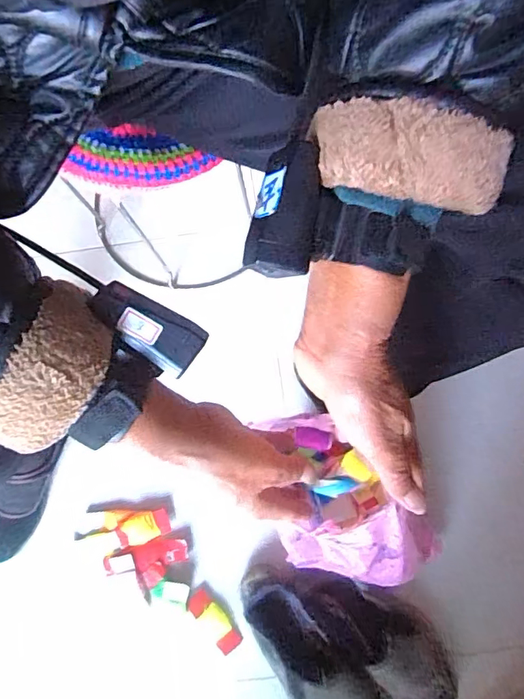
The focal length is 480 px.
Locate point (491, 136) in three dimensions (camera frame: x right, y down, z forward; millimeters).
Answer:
(106, -99, 221)

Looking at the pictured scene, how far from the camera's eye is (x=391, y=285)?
0.838 feet

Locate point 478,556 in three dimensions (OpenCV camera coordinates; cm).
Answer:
(26.4, 25.2, 58.1)

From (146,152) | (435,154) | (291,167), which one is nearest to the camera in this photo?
(435,154)

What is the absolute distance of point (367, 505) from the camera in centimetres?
51.1

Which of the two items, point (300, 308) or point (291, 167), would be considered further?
point (300, 308)

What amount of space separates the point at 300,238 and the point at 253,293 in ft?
1.388

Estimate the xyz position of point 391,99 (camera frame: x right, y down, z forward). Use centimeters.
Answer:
(6.0, -11.6, 22.1)

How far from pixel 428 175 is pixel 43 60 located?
0.689 ft

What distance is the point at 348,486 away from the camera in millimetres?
430

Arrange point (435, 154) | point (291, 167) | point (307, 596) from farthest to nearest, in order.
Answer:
point (307, 596) → point (291, 167) → point (435, 154)

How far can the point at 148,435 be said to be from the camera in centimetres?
28.5

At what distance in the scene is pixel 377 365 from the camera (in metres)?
0.263

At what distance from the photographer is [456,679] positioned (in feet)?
1.770

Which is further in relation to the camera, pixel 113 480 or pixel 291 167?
pixel 113 480

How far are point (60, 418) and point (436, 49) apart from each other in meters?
0.251

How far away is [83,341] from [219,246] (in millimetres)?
483

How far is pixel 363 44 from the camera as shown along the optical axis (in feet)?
0.753

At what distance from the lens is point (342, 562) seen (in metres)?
0.402

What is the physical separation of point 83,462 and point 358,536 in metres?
0.426

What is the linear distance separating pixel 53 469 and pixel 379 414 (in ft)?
1.684

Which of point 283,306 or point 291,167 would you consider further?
point 283,306

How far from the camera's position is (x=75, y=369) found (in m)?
0.248
